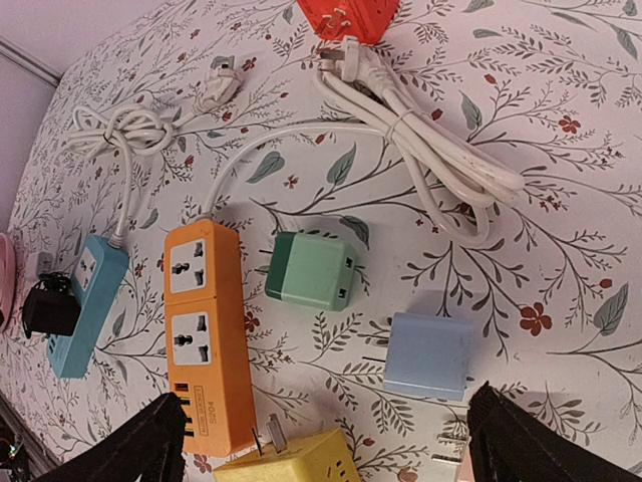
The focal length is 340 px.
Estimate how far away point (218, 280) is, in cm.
21.0
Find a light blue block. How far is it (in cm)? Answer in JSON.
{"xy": [431, 353], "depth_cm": 15.4}
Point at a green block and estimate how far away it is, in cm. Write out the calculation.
Position in the image: (313, 269)
Edges: (271, 260), (352, 279)
Apparent span = √((352 - 271)² + (279 - 260)²) = 83 px
True span ≈ 4.9 cm
Distance = focal length · true span / apparent span = 340 · 4.9 / 83 = 20.1 cm
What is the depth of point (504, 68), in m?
0.20
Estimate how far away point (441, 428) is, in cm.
16.4
